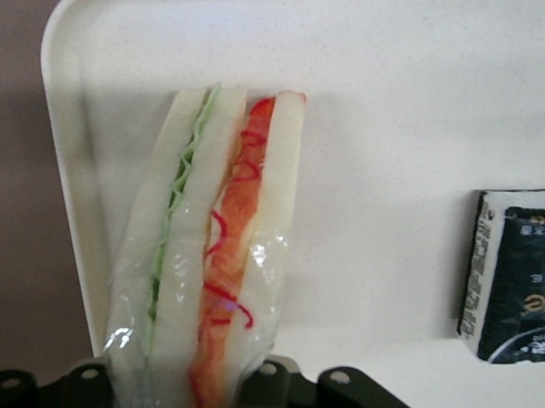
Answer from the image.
Operator: How much distance lies between the spot at pixel <16, 386> and the wrapped sandwich at <204, 278>, point to point in mm? Digits only.
Robot: 55
Operator: Range to the spot at pixel <393, 59> in mm? Digits only.
Robot: 177
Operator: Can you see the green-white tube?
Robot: No.
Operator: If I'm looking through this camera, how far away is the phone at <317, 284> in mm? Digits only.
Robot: Phone not found.
